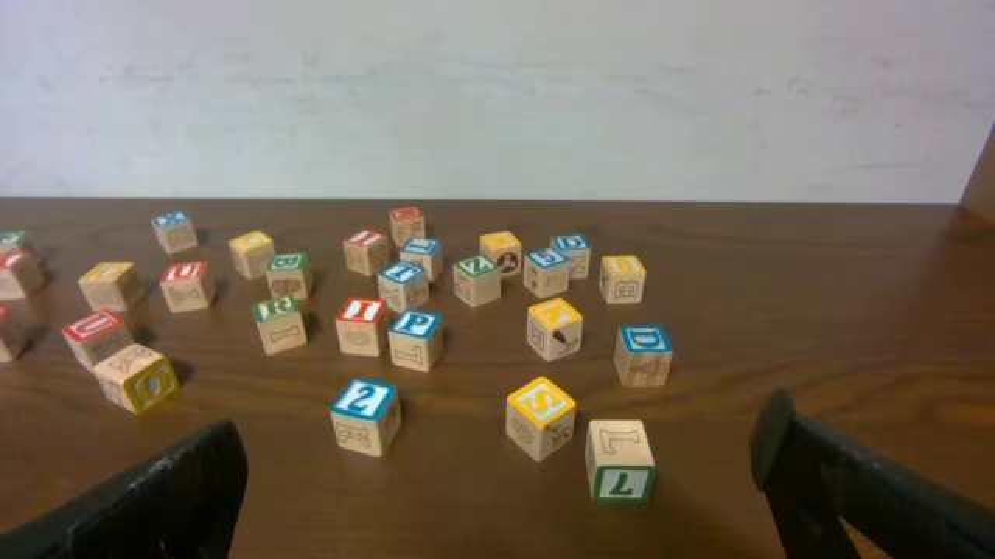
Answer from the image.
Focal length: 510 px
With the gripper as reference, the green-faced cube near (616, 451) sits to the right.
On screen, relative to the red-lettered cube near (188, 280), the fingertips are lower.
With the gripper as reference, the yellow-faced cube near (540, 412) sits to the right.
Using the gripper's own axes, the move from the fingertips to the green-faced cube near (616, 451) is 6.2 cm to the right, 11.7 cm down and 12.6 cm forward.
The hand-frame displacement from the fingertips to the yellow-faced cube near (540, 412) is 2.5 cm to the right, 11.2 cm down and 15.0 cm forward.
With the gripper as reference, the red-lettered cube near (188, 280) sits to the left.
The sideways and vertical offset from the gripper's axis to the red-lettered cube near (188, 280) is 24.6 cm to the left and 9.8 cm down.
